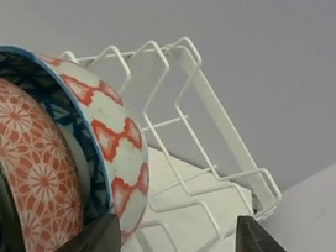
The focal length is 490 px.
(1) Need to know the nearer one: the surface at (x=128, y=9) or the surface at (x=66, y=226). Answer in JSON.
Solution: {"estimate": "surface at (x=66, y=226)"}
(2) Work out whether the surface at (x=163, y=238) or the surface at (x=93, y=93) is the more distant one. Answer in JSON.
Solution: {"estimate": "surface at (x=163, y=238)"}
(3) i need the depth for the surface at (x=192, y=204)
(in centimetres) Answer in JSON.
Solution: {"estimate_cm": 64.9}
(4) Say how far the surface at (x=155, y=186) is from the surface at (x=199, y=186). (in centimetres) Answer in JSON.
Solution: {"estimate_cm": 7.8}
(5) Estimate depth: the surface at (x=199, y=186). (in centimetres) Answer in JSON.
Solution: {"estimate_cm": 68.6}
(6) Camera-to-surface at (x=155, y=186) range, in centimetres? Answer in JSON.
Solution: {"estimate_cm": 64.0}
